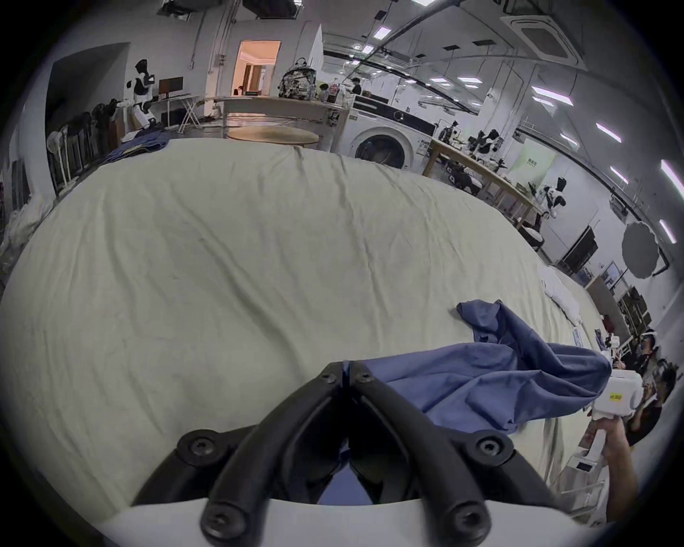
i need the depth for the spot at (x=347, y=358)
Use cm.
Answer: 20.8cm
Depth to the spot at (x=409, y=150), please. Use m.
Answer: 1.170m
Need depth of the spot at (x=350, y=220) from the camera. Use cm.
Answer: 37.8cm
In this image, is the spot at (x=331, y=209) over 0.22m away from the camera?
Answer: Yes
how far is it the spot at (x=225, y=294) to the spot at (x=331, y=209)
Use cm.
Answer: 26.0cm
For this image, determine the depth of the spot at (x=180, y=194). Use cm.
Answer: 29.9cm
